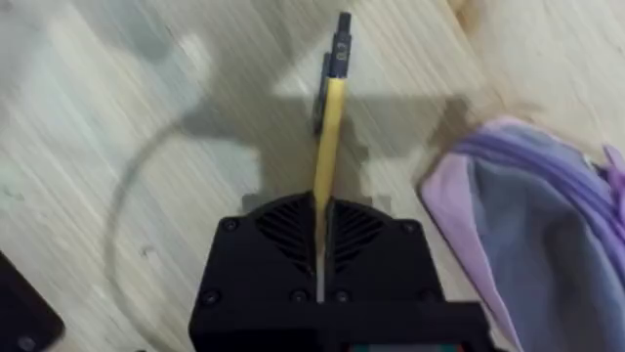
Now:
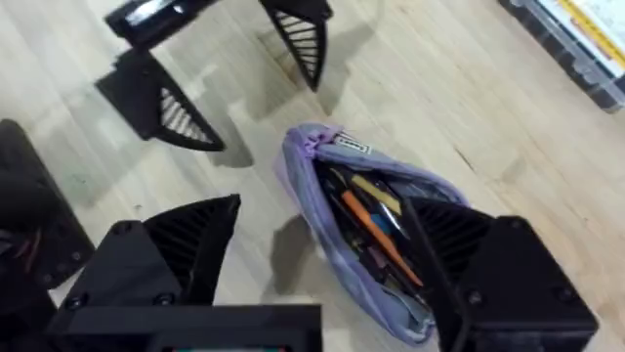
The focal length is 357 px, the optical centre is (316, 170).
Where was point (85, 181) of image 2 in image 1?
[20, 194]
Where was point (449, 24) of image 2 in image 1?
out of view
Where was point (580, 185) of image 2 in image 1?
out of view
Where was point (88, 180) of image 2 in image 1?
[27, 192]
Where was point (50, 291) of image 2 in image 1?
out of view
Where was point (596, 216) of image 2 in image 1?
out of view
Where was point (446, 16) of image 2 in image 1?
out of view
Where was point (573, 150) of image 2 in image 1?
out of view
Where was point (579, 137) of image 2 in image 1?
out of view
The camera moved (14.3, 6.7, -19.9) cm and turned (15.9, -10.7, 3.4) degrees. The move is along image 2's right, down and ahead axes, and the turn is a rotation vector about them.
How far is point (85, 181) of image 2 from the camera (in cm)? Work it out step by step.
Same point in image 1: (20, 194)
Lens distortion: small
With the camera's turn undone = (20, 194) rotated by (-15.9, 10.7, -3.4) degrees = (109, 304)
Shift in y = 304 - 181 = 123 px
Pixels from centre = 304 - 170 = 134 px
Depth = (focal length * move down - pixels from centre * move ahead) / shift = (357 * 6.7 - 134 * (-19.9)) / 123 = (2391.9 - (-2666.6)) / 123 = 5058.5 / 123 = 41.1 cm
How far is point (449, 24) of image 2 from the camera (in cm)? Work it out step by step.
Same point in image 1: out of view, so can't triangulate
Depth ~ 38.7 cm
